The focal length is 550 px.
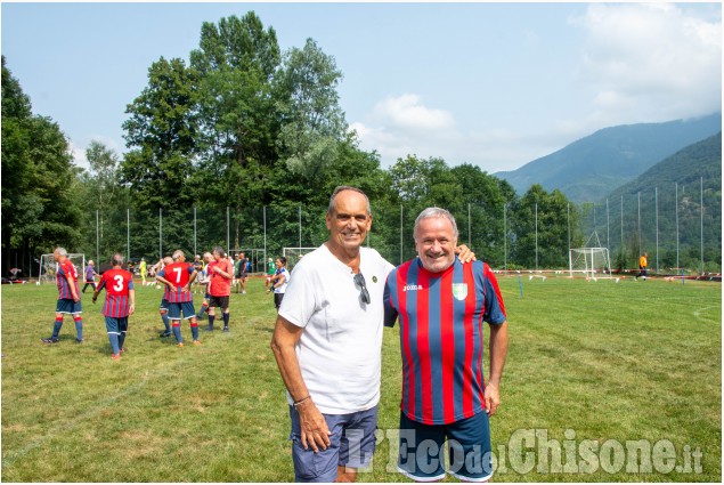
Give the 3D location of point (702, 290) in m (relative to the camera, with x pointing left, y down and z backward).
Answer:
(-14.70, 2.06, -23.52)

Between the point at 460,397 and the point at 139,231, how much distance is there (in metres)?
40.7

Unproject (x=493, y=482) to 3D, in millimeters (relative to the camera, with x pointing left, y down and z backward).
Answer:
(-1086, 1982, -4516)

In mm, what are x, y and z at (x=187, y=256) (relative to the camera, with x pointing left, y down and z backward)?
(12534, 983, -39188)

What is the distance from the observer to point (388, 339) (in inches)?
457

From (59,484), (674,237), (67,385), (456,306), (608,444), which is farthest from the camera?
(674,237)

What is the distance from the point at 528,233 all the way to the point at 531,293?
845 inches

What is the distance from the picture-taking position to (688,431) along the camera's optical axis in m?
5.57

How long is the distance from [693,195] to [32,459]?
44621mm

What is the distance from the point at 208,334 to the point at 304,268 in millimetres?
10234

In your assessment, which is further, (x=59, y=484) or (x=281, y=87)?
(x=281, y=87)

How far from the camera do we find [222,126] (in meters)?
46.2

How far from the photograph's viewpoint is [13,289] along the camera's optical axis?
30.3m

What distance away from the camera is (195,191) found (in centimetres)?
4616

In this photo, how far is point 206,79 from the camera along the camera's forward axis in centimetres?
4756

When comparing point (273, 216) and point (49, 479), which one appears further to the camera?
point (273, 216)

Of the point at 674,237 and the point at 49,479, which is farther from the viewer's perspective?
the point at 674,237

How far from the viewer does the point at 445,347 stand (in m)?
3.09

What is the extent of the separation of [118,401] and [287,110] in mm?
40173

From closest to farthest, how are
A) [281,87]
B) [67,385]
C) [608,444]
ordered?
[608,444] → [67,385] → [281,87]

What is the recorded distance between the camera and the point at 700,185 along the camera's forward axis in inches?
1545

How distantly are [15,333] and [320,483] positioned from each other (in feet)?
41.3

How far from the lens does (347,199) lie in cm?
300
